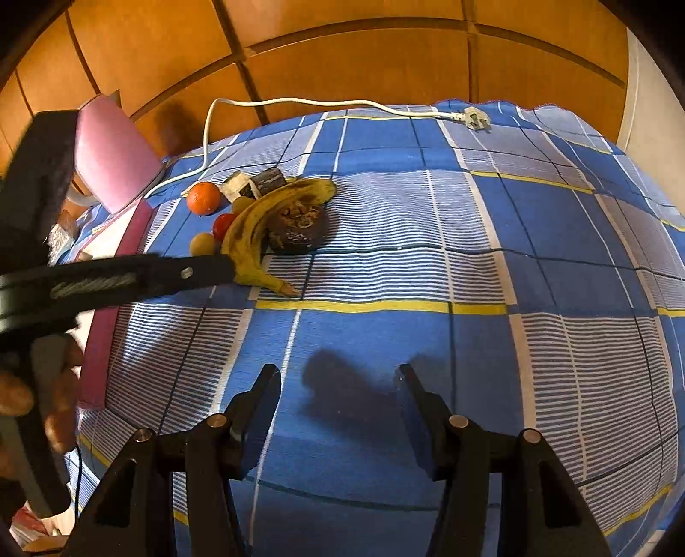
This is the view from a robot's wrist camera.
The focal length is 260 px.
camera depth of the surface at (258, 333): 6.3 in
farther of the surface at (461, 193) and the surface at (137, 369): The surface at (461, 193)
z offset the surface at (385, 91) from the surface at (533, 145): 4.2 in
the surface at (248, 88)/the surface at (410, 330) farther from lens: The surface at (248, 88)
